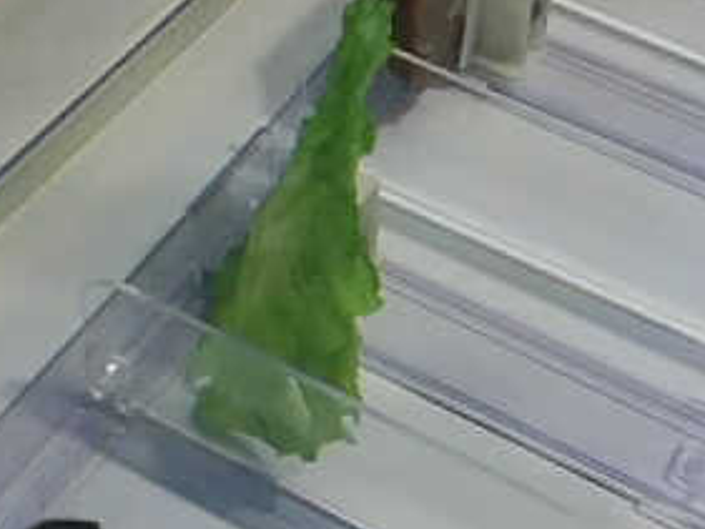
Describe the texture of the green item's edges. Ruffled and uneven
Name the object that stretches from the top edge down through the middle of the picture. A lettuce leaf
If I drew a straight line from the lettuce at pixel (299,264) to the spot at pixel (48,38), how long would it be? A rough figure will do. 18 cm
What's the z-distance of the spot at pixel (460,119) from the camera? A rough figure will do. 40 cm
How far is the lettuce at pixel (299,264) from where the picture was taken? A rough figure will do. 28 cm
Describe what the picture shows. A green lettuce leaf hangs down over a clear plastic structure with pale surfaces and long parallel strips around it.
